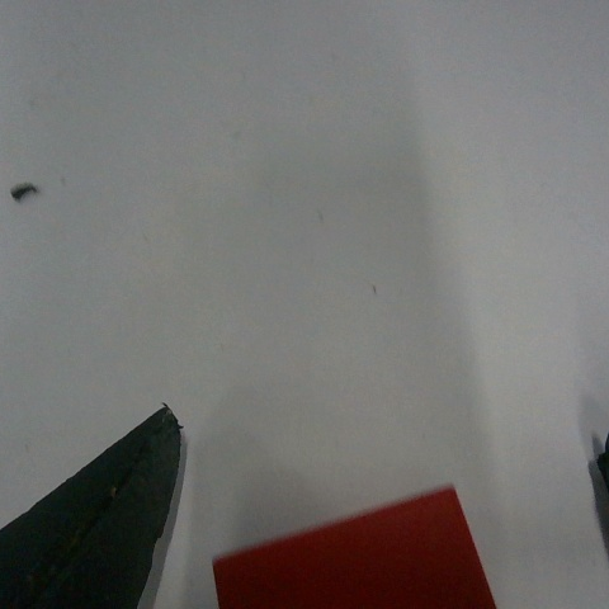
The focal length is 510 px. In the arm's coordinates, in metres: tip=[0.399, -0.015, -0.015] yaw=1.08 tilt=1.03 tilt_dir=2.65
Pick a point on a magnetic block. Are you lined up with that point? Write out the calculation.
Magnetic block: at (354, 560)
Where the gripper would land if lowered straight down: (388, 439)
Offset right in the image: about -0.007 m
Offset up in the image: about -0.025 m
Image right, in the arm's axes = (cos(yaw), sin(yaw)) = (cos(1.08), sin(1.08)) = (0.471, 0.882)
Image up, in the arm's axes = (-sin(yaw), cos(yaw)) = (-0.882, 0.471)
Move = offset right * image right + offset up * image up = -0.007 * (0.471, 0.882) + (-0.025) * (-0.882, 0.471) = (0.019, -0.018) m
Goal = tip + move = (0.399, -0.015) + (0.019, -0.018) = (0.418, -0.033) m
Distance to move = sqrt(0.019^2 + (-0.018)^2) = 0.026 m
Lined up (within 0.02 m)? 0.026 >= 0.02, so no
